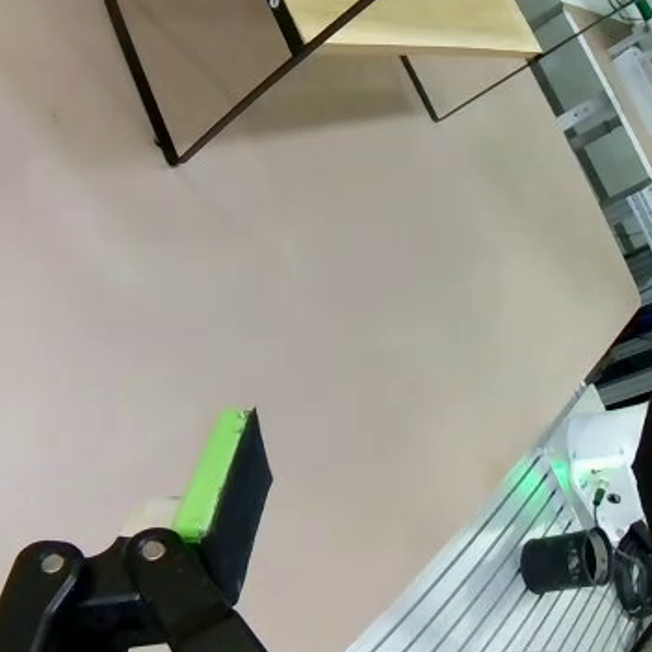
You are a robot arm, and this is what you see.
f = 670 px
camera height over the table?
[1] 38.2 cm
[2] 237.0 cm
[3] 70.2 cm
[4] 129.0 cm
[1]
